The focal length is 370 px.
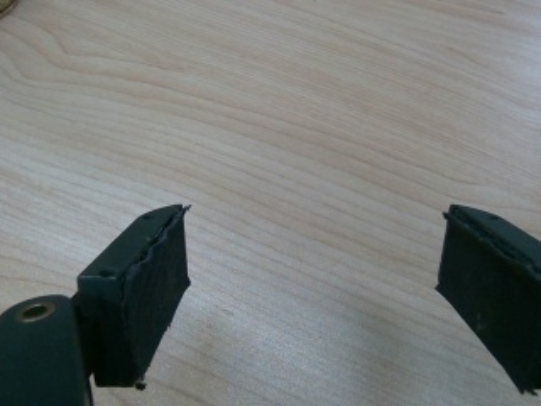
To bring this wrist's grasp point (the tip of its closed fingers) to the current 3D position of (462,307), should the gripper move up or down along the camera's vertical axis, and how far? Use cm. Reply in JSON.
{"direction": "down", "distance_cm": 1.7}

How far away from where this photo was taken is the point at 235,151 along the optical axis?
16.4 centimetres

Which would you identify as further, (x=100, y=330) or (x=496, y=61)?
(x=496, y=61)

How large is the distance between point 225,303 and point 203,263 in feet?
0.058

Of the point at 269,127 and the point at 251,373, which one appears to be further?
the point at 269,127

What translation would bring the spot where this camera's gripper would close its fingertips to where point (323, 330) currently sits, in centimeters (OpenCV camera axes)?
(0.6, 3.4, 1.0)

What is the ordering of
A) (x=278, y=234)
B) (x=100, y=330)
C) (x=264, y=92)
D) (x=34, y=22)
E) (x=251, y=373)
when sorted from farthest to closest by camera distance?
(x=34, y=22) > (x=264, y=92) > (x=278, y=234) > (x=251, y=373) > (x=100, y=330)

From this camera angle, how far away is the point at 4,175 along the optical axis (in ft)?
0.509

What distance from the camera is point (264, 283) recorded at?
0.429 ft

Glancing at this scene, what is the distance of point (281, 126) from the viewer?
0.173m

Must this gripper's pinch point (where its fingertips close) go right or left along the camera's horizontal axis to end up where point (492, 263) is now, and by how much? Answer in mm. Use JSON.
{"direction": "right", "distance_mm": 35}

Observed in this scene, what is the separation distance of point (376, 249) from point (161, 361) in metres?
0.084

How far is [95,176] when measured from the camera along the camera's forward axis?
0.155m

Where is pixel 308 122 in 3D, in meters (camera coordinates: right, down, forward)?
(0.018, -0.038, 0.174)

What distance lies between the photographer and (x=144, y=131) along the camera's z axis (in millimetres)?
170

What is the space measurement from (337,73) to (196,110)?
7.7 cm

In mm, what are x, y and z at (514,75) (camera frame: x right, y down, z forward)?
(135, -71, 198)

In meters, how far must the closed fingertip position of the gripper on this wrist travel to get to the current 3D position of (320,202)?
0.040

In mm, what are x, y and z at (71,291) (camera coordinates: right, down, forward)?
(-69, 31, 128)

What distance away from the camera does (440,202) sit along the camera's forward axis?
0.151m

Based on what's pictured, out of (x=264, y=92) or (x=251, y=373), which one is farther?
(x=264, y=92)

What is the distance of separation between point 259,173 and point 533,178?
0.121 meters

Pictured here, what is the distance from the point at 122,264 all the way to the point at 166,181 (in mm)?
91

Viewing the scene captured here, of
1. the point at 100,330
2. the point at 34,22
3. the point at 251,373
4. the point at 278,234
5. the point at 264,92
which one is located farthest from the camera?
the point at 34,22

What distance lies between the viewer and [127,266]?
6.7 centimetres

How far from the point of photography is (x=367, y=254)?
0.137 meters
